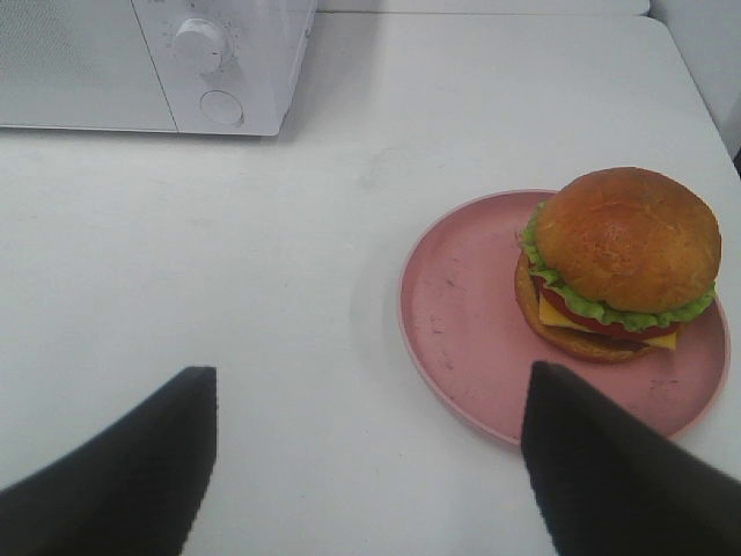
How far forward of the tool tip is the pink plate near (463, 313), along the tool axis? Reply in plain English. About 236 mm, forward only.
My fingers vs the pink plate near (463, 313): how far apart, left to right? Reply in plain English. Around 66 mm to the right.
